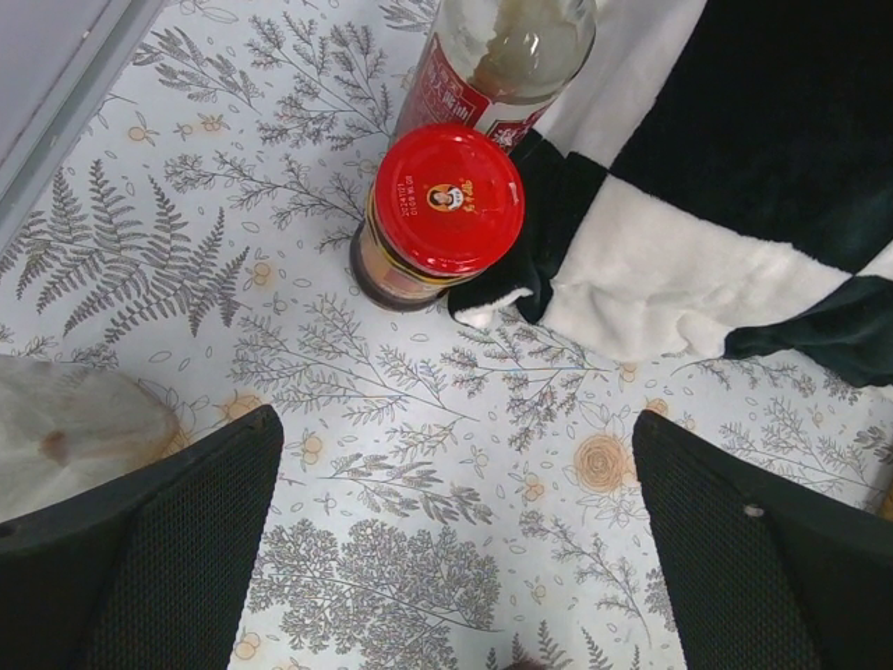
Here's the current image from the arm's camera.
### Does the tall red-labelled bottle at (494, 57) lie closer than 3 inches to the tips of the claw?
no

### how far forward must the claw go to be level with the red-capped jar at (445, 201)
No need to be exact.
5 inches

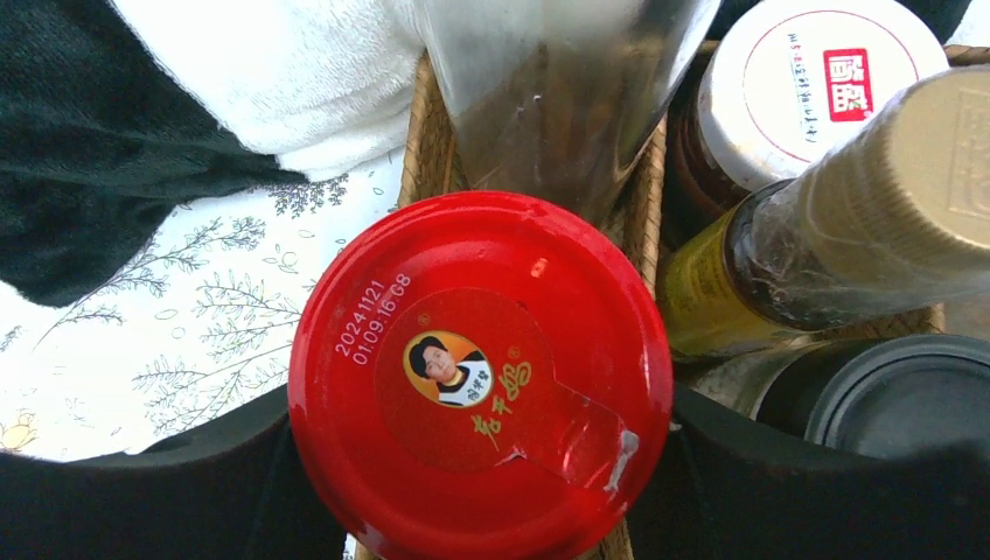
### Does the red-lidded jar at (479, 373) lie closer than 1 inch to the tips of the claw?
no

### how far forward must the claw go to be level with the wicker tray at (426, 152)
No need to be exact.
3 inches

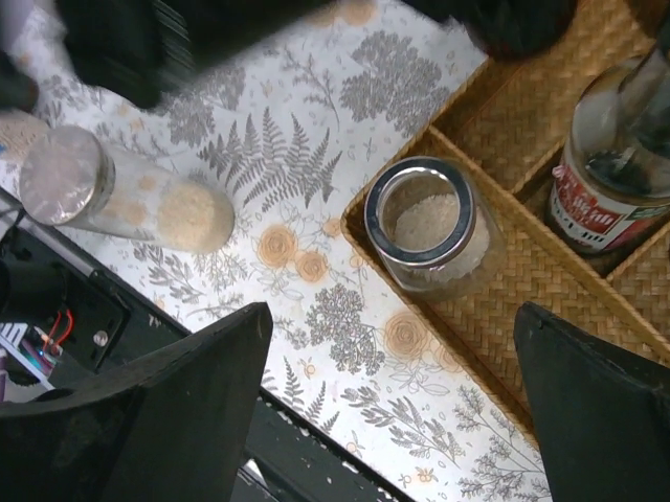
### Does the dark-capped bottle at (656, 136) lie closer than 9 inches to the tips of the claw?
yes

